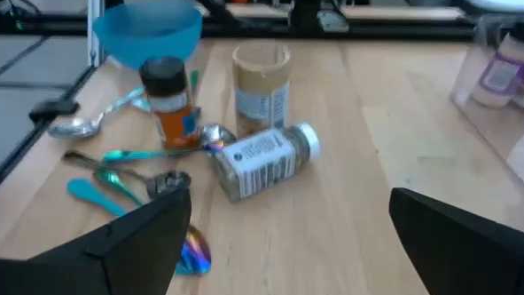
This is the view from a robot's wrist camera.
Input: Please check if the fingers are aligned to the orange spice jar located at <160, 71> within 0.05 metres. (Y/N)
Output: N
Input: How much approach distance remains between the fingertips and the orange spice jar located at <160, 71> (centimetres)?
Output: 18.3 centimetres
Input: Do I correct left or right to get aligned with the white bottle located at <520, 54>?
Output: right
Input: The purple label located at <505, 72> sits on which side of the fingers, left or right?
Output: right
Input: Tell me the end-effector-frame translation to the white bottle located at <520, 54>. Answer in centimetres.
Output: 30.9 centimetres right / 4.2 centimetres up / 27.5 centimetres forward
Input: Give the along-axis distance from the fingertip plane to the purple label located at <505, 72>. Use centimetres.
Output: 28.2 centimetres
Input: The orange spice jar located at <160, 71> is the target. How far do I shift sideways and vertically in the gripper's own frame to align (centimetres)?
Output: 10.6 centimetres left / 2.9 centimetres up
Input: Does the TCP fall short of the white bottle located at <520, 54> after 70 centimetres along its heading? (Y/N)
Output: N
